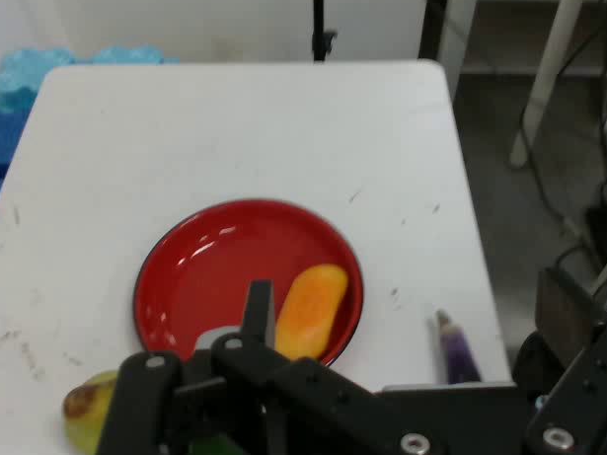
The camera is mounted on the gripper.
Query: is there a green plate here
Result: no
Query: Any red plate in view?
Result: yes
